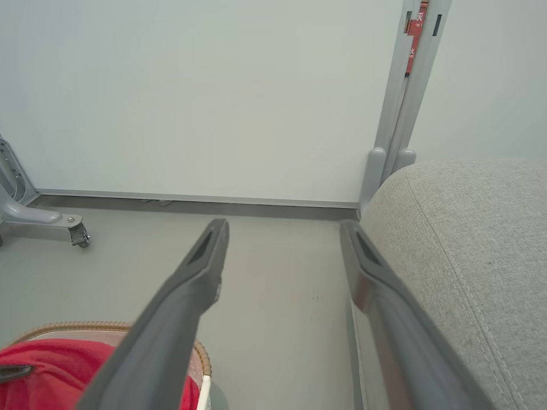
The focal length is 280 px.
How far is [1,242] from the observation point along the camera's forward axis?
73.1cm

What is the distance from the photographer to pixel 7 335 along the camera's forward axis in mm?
531

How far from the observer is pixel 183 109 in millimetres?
629

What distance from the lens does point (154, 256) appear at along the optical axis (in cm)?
69.0

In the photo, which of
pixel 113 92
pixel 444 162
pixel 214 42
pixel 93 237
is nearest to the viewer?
pixel 444 162

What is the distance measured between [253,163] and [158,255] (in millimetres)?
328

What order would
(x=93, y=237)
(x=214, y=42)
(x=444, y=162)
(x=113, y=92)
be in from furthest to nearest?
(x=93, y=237)
(x=113, y=92)
(x=214, y=42)
(x=444, y=162)

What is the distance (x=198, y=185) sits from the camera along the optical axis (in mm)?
750

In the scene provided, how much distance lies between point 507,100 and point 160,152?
0.785 m

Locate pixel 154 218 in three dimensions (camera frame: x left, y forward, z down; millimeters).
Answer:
(344, 809, 39)

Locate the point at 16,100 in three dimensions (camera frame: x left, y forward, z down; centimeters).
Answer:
(61.6, 64.4, -25.1)

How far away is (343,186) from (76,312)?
0.663 m

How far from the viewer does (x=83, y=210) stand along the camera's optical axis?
84.7cm

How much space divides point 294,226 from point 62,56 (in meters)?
0.663

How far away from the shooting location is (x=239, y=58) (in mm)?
559

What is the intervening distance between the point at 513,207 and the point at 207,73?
1.838 feet

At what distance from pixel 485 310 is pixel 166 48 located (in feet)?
2.130

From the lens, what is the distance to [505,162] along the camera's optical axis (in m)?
0.348

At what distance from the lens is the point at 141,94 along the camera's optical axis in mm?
616

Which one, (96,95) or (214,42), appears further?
(96,95)

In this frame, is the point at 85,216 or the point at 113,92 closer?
the point at 113,92

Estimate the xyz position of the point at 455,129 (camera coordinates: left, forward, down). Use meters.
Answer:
(-0.401, 0.607, -0.166)

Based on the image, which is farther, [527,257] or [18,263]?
[18,263]
